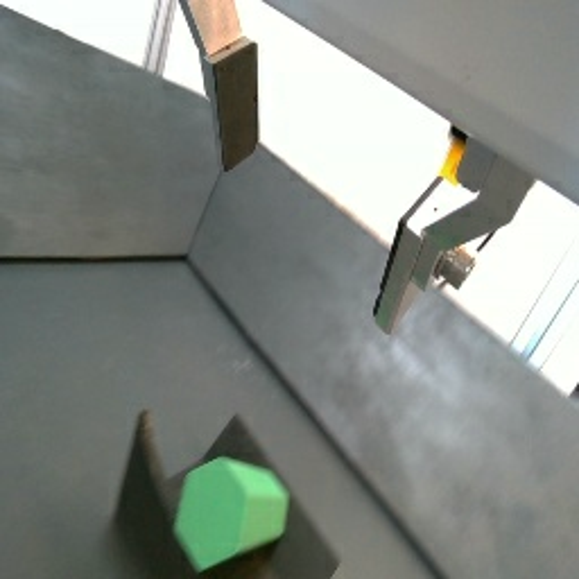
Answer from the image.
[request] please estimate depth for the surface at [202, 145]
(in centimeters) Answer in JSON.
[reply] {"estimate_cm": 57}
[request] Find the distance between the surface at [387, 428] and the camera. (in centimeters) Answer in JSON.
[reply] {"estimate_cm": 39}
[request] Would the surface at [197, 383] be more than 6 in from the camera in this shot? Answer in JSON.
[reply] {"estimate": true}
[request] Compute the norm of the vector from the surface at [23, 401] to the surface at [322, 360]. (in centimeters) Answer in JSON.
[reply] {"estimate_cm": 29}
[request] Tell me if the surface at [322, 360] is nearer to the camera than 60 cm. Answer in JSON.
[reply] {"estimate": true}
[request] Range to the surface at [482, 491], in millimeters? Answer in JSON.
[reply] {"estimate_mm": 350}
